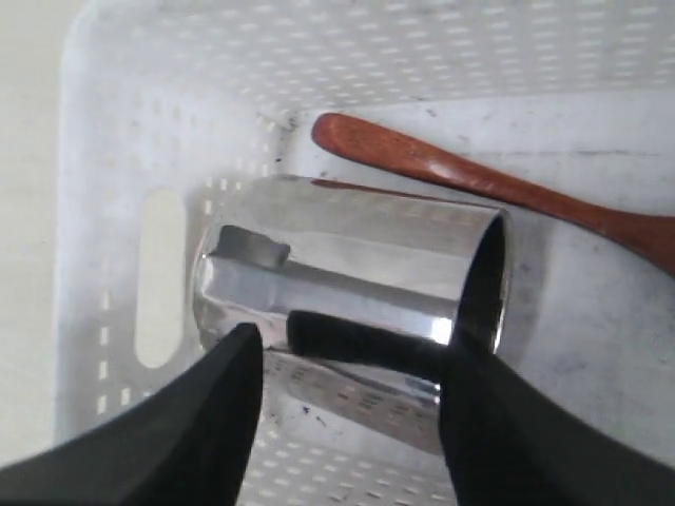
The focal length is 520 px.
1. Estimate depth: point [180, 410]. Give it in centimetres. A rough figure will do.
8
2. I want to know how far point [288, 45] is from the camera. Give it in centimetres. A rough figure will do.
16
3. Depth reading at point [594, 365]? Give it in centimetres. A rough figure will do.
16
